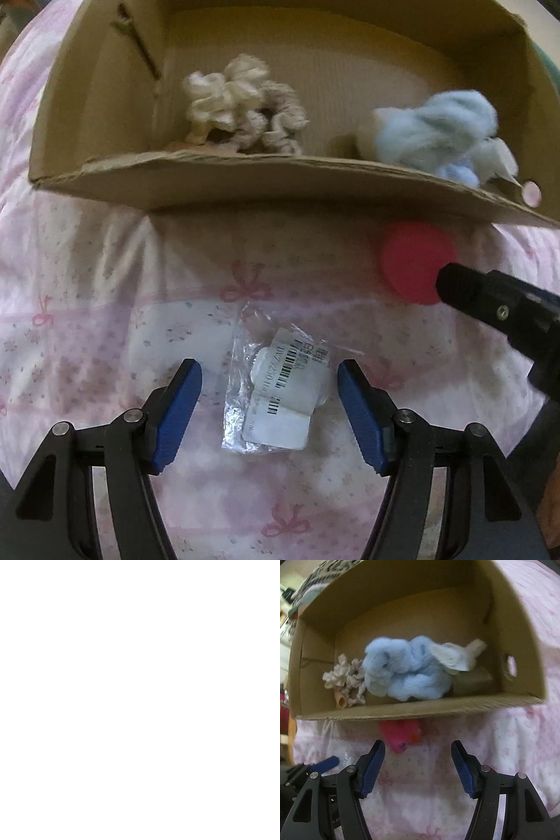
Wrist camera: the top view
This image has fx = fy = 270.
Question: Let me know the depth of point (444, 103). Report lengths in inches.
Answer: About 3.4 in

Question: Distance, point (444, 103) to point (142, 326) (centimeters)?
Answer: About 18.3 cm

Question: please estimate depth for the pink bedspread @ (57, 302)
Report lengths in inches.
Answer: About 4.3 in

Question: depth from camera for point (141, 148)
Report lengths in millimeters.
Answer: About 118 mm

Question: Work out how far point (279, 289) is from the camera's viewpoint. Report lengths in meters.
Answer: About 0.132 m

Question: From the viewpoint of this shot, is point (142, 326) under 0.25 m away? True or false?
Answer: True

